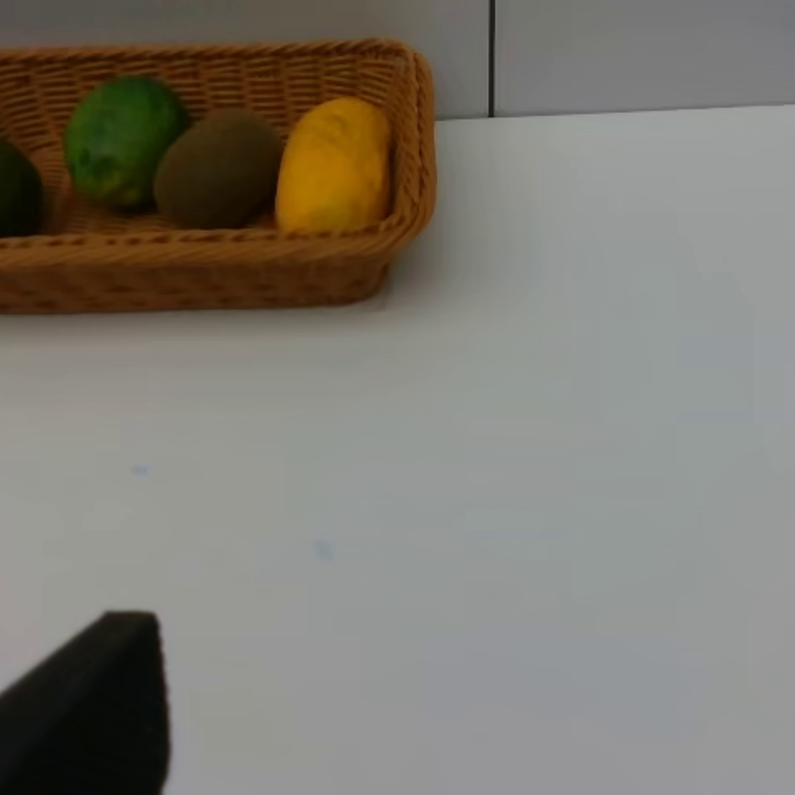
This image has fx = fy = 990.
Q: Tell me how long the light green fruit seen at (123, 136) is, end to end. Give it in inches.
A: 3.1 in
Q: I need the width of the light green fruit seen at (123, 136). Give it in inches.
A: 2.1 in
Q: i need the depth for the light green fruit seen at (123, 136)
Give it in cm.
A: 54.5 cm
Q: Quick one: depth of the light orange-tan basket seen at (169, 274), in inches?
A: 19.6 in
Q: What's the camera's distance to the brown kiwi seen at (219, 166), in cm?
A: 53.3 cm
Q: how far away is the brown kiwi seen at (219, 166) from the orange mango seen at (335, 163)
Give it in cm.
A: 6.5 cm
